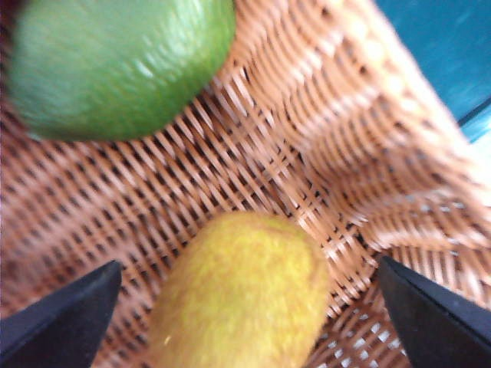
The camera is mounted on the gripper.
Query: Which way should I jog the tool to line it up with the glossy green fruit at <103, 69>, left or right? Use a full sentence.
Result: The glossy green fruit at <103, 69> is positioned to the gripper's left.
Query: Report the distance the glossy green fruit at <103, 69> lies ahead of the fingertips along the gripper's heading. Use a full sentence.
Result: The remaining forward travel before the fingers are even with the glossy green fruit at <103, 69> is 0.7 centimeters.
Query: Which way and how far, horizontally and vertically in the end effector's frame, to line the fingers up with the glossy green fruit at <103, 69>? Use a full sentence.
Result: To line the gripper up with the glossy green fruit at <103, 69> in its own frame, it should move 4.6 centimeters left and 6.6 centimeters up.
